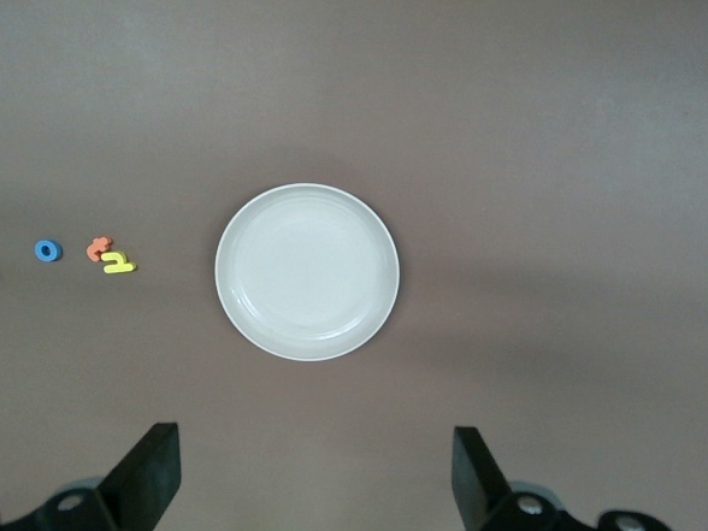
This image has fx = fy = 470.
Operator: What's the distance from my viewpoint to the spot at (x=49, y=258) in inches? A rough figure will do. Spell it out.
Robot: twenty inches
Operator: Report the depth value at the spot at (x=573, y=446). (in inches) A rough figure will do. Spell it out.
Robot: twenty-three inches
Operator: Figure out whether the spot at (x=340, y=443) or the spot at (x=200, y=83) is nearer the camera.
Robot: the spot at (x=200, y=83)
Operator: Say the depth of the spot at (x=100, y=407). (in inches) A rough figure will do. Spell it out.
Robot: twenty-three inches
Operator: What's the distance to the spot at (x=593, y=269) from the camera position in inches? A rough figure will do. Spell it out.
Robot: twenty-one inches
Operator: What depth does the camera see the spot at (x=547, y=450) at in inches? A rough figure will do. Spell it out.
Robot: twenty-three inches
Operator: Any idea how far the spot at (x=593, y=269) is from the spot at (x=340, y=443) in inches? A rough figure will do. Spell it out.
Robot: fourteen inches
